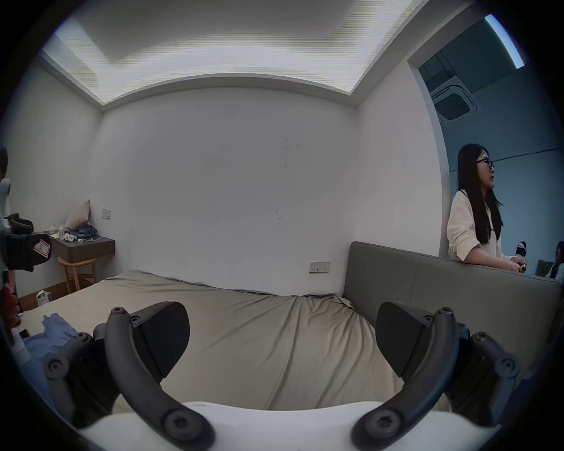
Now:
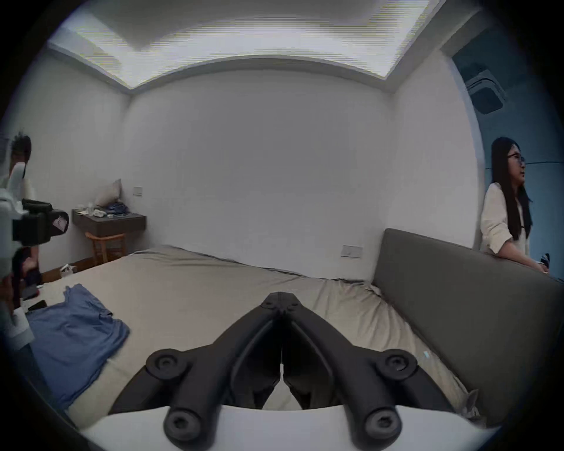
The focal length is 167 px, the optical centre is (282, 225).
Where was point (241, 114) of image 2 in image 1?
[205, 135]
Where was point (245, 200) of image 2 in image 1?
[210, 223]
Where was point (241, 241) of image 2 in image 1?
[209, 264]
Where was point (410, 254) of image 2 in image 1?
[376, 267]
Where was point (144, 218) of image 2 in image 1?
[113, 242]
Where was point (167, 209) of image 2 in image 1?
[135, 233]
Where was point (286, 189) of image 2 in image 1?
[250, 211]
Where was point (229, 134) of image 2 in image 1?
[194, 156]
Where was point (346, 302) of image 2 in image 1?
[317, 318]
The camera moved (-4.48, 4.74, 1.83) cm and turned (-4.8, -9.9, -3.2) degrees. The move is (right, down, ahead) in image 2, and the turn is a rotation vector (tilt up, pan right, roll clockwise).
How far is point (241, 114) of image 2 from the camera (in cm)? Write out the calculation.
Match in image 1: (205, 135)
Lens distortion: too large to triangulate
Depth by eye ≈ 120.8 cm
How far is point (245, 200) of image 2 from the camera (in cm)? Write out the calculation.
Match in image 1: (210, 223)
Lens distortion: small
With the camera's turn undone = (210, 223) rotated by (4.8, 9.9, 3.2) degrees = (242, 206)
Disparity in y = 206 − 200 = 6 px, too small to triangulate
Depth by eye ≈ 128.9 cm
